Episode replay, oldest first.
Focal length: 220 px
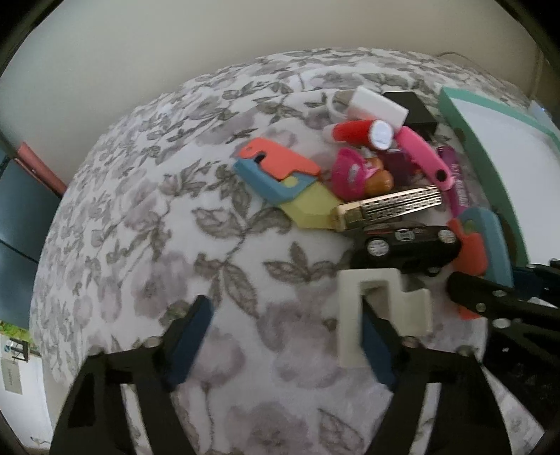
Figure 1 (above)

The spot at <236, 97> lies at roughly 28.7cm from the camera.
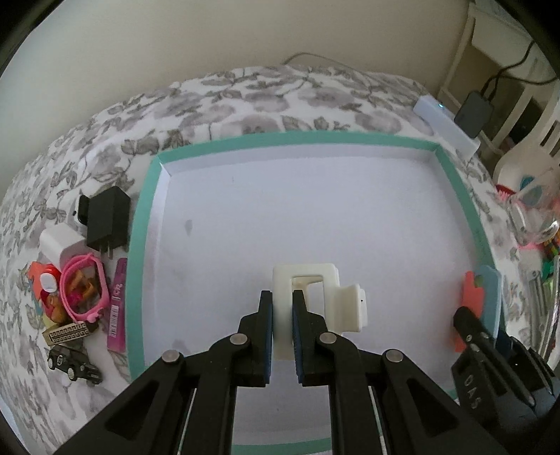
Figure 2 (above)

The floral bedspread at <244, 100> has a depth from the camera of 25.4cm.
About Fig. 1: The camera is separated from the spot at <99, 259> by 20.8cm.
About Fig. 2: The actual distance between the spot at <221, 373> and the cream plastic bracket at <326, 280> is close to 7.0cm.
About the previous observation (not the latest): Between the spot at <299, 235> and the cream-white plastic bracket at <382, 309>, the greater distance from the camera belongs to the spot at <299, 235>.
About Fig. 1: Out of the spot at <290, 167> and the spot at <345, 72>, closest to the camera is the spot at <290, 167>.
